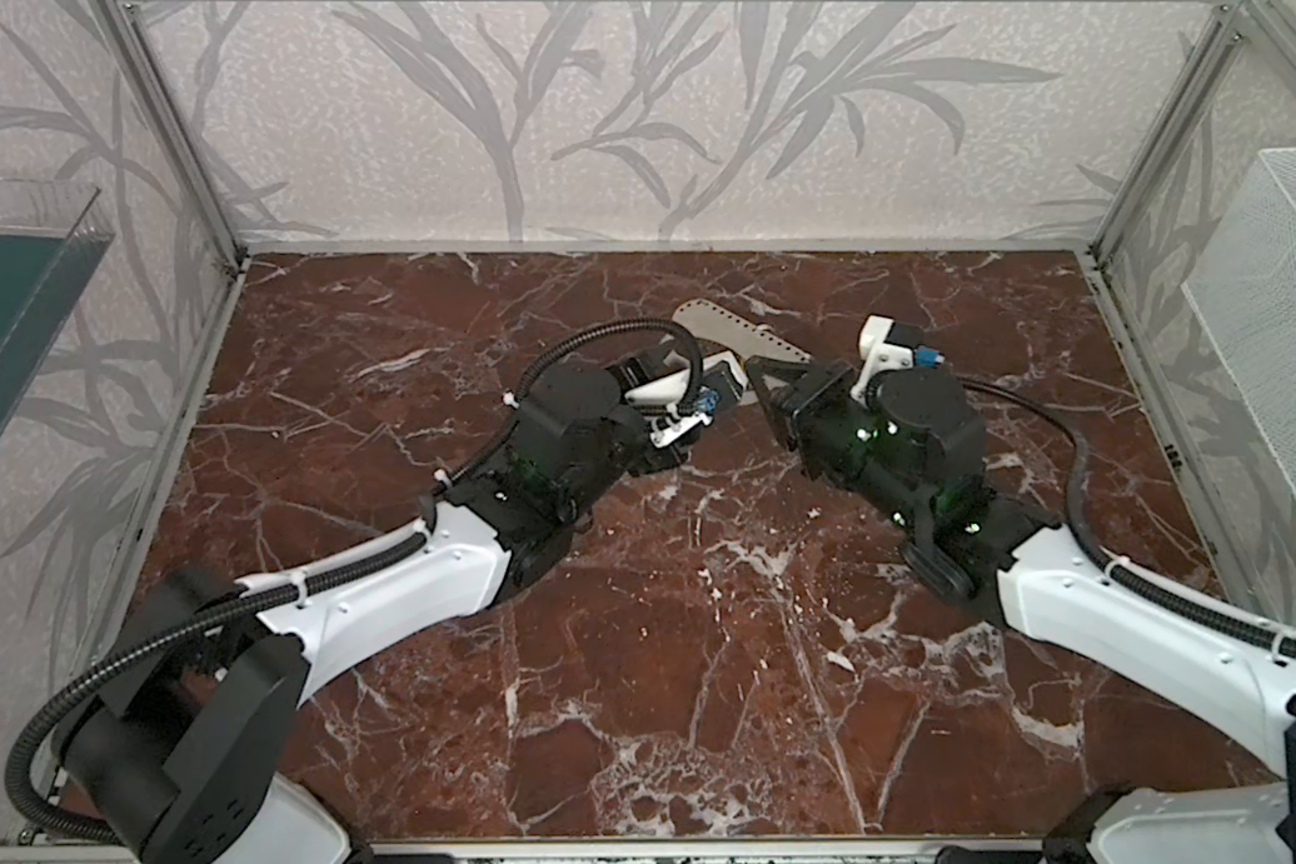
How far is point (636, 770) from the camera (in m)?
0.823
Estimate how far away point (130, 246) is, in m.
1.058
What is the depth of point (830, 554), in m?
0.961
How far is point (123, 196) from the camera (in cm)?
103.5
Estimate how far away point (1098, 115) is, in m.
1.128
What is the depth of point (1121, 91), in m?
1.109
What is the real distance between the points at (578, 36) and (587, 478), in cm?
56.5
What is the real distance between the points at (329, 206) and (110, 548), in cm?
48.9
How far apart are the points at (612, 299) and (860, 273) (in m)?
0.331
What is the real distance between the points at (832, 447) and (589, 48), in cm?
57.3
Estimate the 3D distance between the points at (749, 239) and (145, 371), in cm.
78.1
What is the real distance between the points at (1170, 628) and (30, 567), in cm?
94.6
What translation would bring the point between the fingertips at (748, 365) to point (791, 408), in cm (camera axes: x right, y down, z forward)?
1.9, 2.9, -10.3
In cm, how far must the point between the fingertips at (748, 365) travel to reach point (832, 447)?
12.6
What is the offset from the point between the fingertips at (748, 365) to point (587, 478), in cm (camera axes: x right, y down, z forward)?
-13.7, 8.0, -11.7
